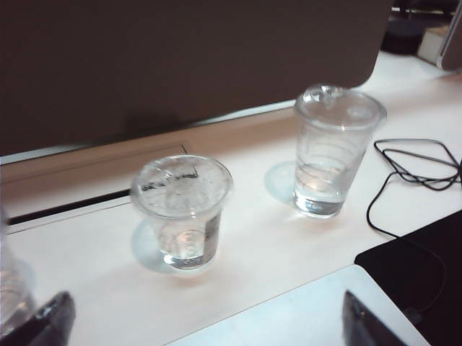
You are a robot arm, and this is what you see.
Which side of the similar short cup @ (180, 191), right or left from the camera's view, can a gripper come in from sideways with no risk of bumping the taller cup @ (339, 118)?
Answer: left
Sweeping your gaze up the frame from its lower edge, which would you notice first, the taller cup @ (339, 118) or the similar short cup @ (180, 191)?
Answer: the similar short cup
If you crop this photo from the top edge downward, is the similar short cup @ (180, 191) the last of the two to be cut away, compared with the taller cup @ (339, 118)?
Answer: yes
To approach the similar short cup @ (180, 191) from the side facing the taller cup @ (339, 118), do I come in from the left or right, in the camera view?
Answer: right
